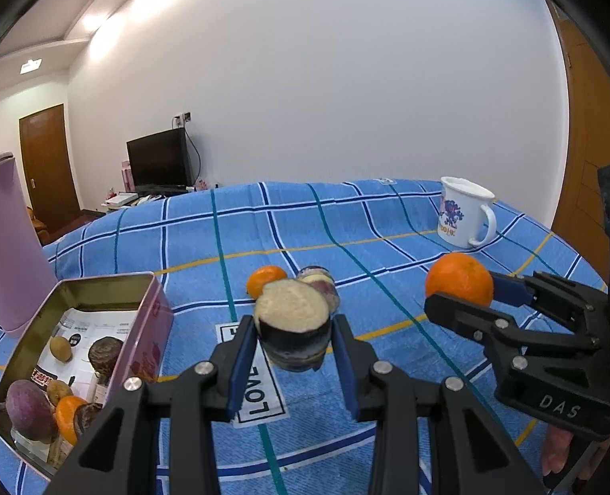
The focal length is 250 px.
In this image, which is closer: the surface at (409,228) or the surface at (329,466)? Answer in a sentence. Pretty sure it's the surface at (329,466).
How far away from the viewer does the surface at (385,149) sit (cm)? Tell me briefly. 116.2 cm or so.
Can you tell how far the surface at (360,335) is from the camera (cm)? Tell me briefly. Maybe 19.4 cm.
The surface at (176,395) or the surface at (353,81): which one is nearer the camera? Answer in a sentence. The surface at (176,395) is nearer.
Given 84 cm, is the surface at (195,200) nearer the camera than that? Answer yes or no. Yes
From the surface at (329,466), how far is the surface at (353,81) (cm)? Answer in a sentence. The distance is about 139.3 cm.
